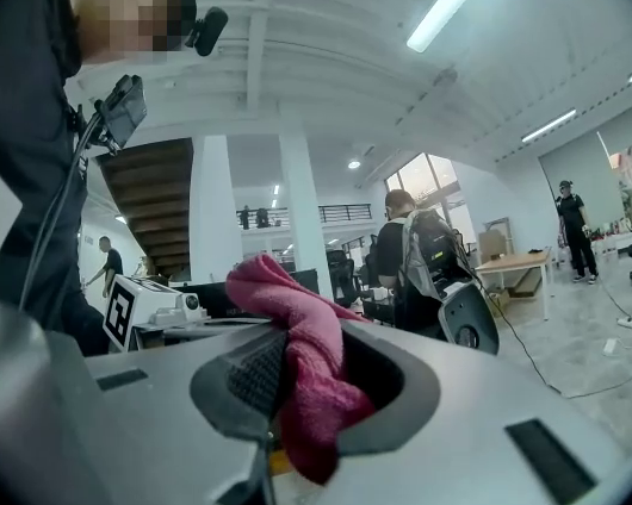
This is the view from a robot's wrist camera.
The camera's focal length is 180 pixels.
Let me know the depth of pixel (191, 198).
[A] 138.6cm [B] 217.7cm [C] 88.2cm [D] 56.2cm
[A] 138.6cm
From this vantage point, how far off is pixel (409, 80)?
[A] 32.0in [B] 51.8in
[B] 51.8in
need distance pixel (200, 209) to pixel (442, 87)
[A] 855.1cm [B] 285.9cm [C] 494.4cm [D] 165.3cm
[B] 285.9cm
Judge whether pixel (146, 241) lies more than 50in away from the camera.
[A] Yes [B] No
[A] Yes
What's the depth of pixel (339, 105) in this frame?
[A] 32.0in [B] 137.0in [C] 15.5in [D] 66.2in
[D] 66.2in
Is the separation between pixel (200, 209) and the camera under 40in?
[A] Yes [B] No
[B] No
